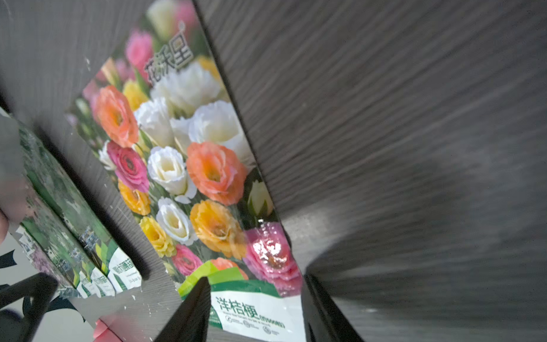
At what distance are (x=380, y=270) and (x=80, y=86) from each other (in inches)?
6.70

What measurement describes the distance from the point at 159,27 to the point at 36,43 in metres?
0.107

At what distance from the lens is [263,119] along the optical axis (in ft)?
0.228

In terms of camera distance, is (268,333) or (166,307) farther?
(166,307)

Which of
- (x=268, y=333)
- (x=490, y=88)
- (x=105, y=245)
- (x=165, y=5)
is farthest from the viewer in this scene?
(x=105, y=245)

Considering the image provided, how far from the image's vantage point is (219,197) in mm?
93

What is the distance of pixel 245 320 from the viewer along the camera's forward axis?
132 mm

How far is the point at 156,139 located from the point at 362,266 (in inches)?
4.12

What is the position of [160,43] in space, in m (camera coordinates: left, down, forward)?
(0.043, -0.045, 0.073)

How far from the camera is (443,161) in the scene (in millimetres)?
54

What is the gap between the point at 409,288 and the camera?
0.072 m

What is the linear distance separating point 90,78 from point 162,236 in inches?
3.80

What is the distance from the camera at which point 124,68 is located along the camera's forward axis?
85 millimetres

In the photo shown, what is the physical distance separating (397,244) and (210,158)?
0.075 meters

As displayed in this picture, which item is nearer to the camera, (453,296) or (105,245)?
(453,296)

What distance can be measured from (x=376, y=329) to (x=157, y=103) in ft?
0.431

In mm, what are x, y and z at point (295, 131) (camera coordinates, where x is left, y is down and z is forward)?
(-7, -12, 67)

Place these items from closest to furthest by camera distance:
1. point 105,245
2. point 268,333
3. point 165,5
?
point 165,5, point 268,333, point 105,245

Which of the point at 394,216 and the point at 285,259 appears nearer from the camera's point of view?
the point at 394,216

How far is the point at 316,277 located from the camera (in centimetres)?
9.0

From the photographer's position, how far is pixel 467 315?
0.067 metres

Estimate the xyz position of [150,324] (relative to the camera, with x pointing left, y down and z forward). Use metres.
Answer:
(0.169, 0.197, 0.261)

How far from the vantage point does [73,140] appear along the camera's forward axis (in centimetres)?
13.9
